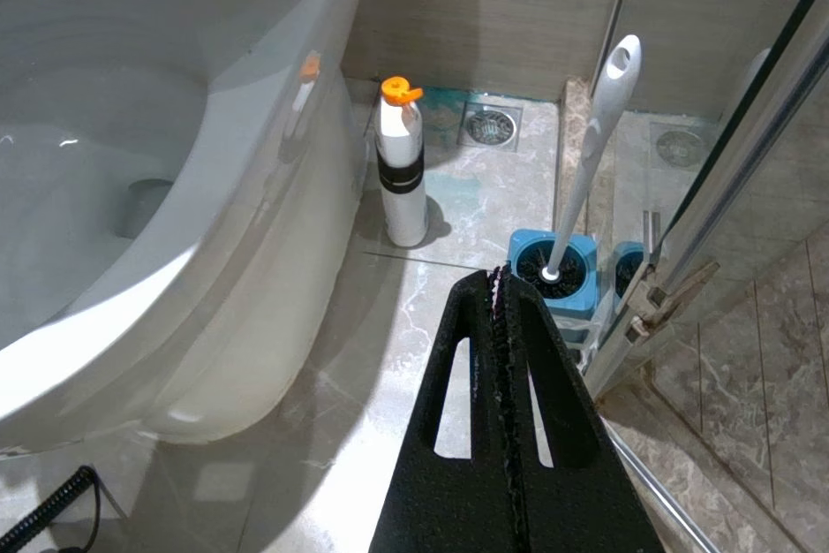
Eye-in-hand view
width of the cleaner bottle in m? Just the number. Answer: 0.057
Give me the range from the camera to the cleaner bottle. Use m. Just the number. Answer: 0.687
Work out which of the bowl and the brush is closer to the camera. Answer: brush
